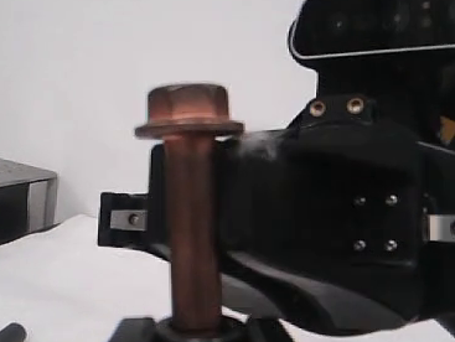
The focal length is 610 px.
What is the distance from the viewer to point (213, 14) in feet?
2.461

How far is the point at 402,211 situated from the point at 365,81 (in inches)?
2.72

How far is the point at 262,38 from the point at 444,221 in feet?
1.963

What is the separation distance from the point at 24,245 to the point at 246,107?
1.017 feet

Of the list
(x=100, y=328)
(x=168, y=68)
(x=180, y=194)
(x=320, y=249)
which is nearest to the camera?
(x=180, y=194)

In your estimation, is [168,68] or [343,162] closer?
[343,162]

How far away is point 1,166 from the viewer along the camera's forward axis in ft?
2.684

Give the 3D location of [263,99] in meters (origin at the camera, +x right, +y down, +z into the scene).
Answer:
(0.043, -0.086, 0.748)

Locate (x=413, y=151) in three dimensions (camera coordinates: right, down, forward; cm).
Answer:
(4.7, -0.5, 15.8)

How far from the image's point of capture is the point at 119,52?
791 mm

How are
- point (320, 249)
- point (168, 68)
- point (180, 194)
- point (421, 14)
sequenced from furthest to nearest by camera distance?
point (168, 68) > point (421, 14) > point (320, 249) > point (180, 194)

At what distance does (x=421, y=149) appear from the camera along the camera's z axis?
0.542ft

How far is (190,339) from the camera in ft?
0.333

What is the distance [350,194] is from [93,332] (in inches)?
15.55

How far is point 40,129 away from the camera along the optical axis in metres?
0.843

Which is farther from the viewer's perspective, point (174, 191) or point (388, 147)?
point (388, 147)

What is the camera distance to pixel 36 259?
0.645 meters

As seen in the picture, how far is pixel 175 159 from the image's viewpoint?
0.106 metres

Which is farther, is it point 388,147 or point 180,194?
point 388,147

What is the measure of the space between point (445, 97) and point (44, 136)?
27.59 inches

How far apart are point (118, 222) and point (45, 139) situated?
0.674m

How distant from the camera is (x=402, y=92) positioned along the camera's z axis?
0.703ft

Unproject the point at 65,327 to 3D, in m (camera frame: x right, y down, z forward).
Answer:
(-0.137, 0.132, 0.505)
